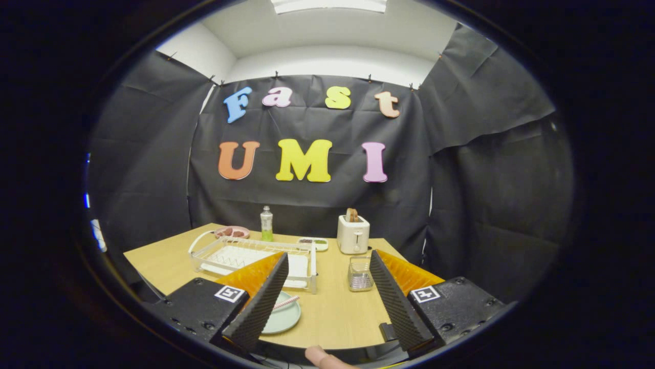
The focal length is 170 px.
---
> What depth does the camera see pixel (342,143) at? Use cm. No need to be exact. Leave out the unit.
103
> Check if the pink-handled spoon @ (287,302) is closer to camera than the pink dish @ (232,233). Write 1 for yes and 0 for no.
1
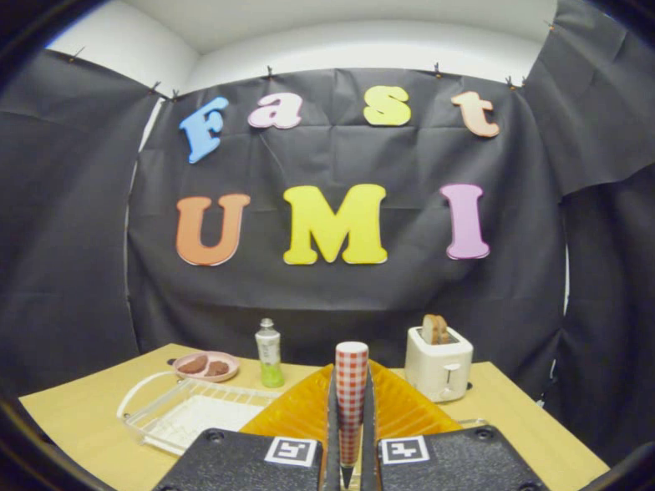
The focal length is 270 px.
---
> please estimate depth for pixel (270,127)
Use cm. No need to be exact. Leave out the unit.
98
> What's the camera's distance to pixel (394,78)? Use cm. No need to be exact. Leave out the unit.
94
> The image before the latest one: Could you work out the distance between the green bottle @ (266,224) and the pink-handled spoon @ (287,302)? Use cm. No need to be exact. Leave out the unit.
52
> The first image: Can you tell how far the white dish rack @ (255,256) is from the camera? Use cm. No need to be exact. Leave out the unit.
53
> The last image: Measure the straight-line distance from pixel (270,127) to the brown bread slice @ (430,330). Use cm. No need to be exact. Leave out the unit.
101
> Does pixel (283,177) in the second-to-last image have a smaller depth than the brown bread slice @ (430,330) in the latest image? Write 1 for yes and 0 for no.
0
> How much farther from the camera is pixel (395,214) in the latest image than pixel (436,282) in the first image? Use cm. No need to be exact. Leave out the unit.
80
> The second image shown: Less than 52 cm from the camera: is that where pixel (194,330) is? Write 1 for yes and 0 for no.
0
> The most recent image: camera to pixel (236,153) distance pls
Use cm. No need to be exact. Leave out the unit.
98
